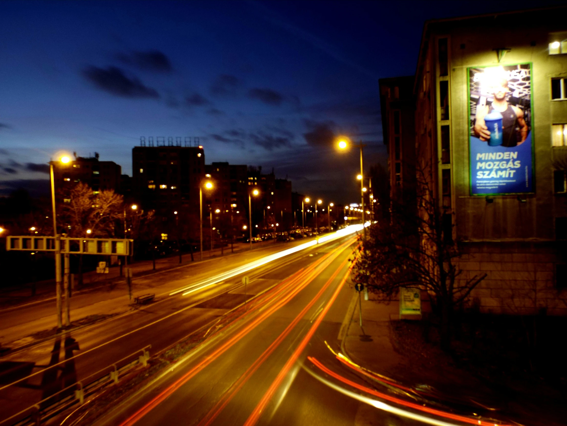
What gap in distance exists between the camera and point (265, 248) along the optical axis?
195 feet

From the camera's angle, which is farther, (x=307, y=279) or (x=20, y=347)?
(x=307, y=279)

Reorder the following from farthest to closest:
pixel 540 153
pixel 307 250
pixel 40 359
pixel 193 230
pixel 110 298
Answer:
pixel 307 250 → pixel 193 230 → pixel 110 298 → pixel 540 153 → pixel 40 359

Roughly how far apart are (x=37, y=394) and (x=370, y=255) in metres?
12.1

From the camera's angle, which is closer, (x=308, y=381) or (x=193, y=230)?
(x=308, y=381)

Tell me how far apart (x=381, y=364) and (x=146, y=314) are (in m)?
13.6

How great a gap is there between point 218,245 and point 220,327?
1915 inches

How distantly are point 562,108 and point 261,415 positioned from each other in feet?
67.6

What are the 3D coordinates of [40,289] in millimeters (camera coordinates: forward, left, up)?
(27516, 19520, -6144)

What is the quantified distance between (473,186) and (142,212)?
1198 inches

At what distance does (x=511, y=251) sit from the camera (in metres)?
18.0

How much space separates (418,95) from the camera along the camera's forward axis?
28.0 m

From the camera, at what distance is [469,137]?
18234 millimetres

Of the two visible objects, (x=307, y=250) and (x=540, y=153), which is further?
(x=307, y=250)

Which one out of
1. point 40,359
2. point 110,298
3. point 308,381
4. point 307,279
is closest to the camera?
point 308,381

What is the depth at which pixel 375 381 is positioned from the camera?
10438 mm

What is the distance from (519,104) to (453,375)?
14.7 meters

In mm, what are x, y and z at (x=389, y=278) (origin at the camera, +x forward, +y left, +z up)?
(14000, -4337, -2677)

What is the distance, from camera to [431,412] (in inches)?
338

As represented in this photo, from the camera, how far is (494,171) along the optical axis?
18.1 metres

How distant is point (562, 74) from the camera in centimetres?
1806

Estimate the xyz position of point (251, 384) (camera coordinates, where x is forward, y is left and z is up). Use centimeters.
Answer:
(1029, 96, -513)

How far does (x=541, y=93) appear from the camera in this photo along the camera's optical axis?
18.1 m
